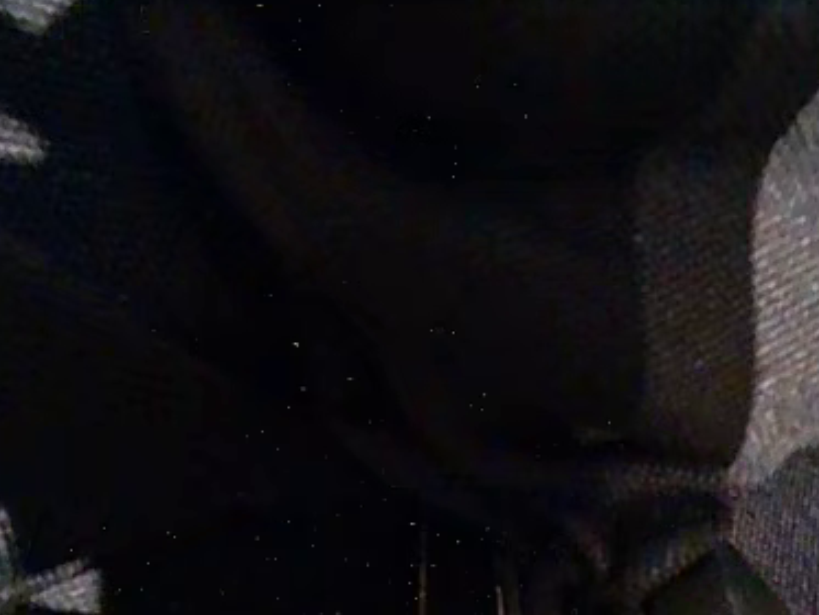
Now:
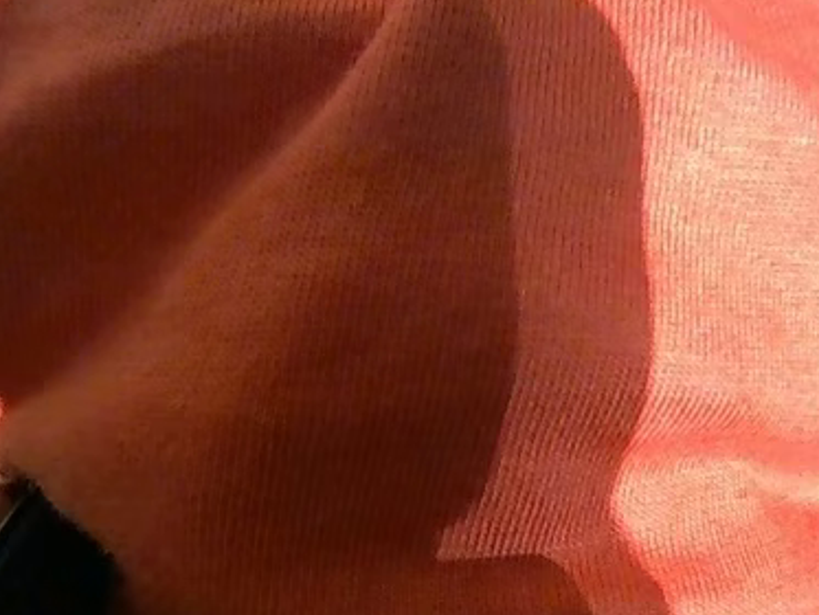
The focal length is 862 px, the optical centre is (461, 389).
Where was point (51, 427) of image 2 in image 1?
moved
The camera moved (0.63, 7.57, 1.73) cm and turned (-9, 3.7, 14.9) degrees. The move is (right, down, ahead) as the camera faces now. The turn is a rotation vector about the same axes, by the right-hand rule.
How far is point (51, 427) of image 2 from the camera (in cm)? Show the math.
Match in image 1: it moved, so can't triangulate
Depth ~ 7.3 cm
